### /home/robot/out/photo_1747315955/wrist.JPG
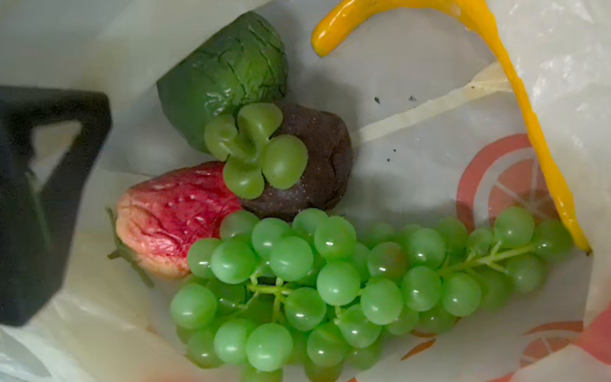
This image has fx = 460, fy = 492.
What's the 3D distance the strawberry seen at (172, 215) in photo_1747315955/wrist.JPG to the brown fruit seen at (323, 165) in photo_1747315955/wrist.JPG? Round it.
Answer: 8 cm
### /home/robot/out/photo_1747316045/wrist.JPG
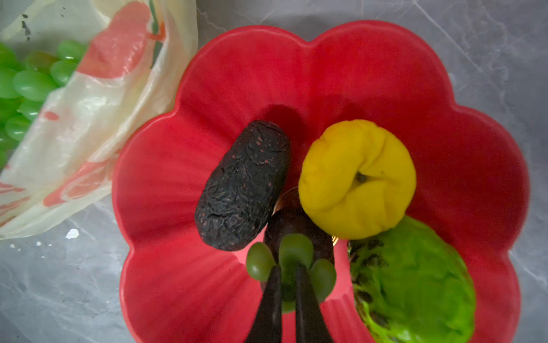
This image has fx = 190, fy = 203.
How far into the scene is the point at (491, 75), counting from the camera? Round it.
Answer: 15 cm
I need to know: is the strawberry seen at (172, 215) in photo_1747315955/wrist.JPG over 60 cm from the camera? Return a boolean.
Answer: false
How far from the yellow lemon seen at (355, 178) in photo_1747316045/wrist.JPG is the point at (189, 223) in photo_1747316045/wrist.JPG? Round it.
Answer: 13 cm
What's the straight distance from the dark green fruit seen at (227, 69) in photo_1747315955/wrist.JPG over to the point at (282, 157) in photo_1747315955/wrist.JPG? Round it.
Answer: 6 cm
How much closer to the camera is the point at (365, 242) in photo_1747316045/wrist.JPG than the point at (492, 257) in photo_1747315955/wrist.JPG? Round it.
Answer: 8 cm
